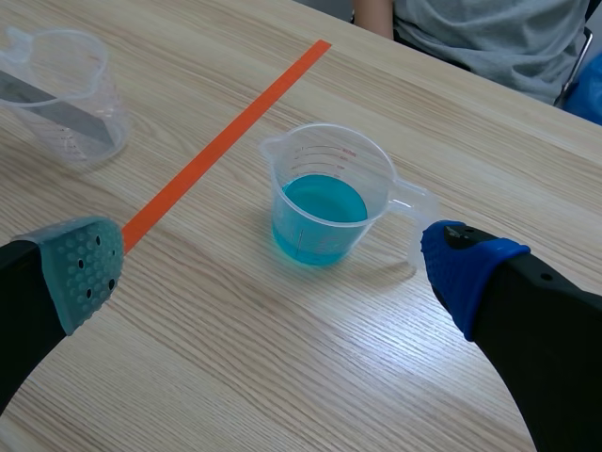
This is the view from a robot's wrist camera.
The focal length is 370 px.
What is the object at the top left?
It is a clear plastic measuring cup with a flat grey object in or behind it.
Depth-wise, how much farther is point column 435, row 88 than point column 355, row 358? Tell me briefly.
18.3 centimeters farther.
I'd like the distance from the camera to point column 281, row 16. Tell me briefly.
Point column 281, row 16 sits about 51.2 centimeters away.
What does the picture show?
Two gripper fingers reach over a light wood-grain table holding two clear measuring cups, one with blue liquid, with a strip of orange tape between them and a person sitting behind.
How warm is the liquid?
Can't tell from a photo.
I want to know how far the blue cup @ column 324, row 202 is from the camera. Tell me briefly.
It's 31.8 centimeters away.
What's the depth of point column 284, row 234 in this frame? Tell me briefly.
Roughly 28.7 centimeters.
